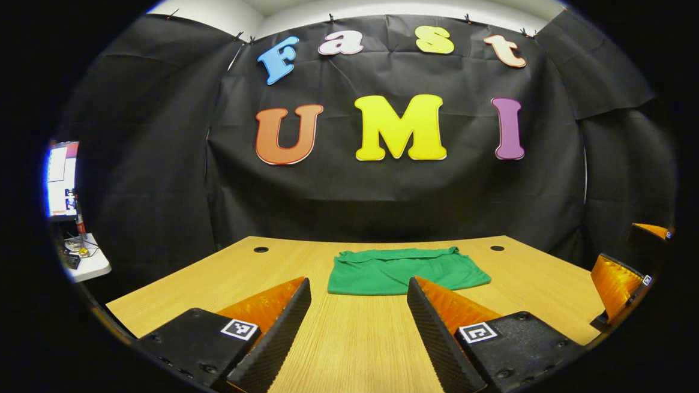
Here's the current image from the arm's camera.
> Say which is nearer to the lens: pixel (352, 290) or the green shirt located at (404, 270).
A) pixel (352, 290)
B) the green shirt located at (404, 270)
A
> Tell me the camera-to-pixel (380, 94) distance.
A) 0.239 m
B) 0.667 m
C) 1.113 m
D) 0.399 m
B
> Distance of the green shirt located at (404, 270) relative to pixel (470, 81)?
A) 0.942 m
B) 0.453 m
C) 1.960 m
A
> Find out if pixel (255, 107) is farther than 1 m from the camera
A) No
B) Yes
A
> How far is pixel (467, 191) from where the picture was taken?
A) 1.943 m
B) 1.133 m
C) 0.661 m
C
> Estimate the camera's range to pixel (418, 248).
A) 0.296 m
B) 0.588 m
B
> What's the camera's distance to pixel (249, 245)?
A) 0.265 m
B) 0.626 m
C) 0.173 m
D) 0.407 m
B
